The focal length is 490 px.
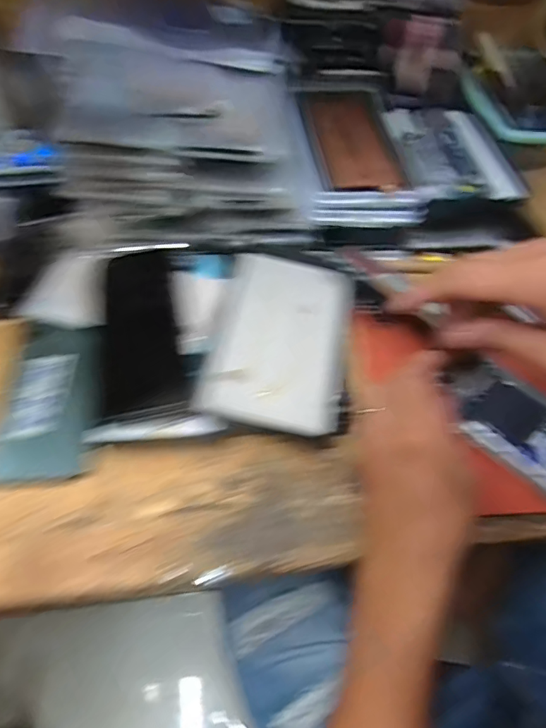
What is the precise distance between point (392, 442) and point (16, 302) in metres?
0.341

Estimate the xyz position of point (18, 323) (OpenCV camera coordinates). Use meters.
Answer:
(-0.223, -0.036, 0.429)

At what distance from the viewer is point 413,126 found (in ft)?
1.711

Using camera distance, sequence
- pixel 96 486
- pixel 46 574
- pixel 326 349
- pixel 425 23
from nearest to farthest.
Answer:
pixel 46 574
pixel 96 486
pixel 326 349
pixel 425 23

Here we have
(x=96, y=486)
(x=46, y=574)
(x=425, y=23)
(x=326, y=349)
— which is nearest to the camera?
(x=46, y=574)

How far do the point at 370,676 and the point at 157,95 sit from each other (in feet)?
1.464

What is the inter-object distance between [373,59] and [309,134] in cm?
11.9

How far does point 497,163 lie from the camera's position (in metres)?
0.495

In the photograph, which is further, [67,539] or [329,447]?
[329,447]

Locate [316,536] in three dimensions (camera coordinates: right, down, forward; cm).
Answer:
(3.1, 12.2, 34.6)

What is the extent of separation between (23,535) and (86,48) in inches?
15.32

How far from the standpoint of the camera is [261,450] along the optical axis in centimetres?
38.0

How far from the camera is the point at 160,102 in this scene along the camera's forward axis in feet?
1.292

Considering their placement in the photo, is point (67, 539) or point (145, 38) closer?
point (67, 539)

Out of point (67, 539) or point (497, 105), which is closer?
point (67, 539)

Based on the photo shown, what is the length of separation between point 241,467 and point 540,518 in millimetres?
221

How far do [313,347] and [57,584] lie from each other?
245mm

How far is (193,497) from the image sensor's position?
0.357 metres

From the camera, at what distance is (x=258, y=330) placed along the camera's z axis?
1.296 feet

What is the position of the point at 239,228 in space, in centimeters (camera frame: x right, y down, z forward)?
(-3.0, -12.2, 44.1)

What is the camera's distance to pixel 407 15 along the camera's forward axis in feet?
1.607

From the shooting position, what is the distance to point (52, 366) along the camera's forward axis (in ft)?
1.331

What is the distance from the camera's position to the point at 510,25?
0.562m
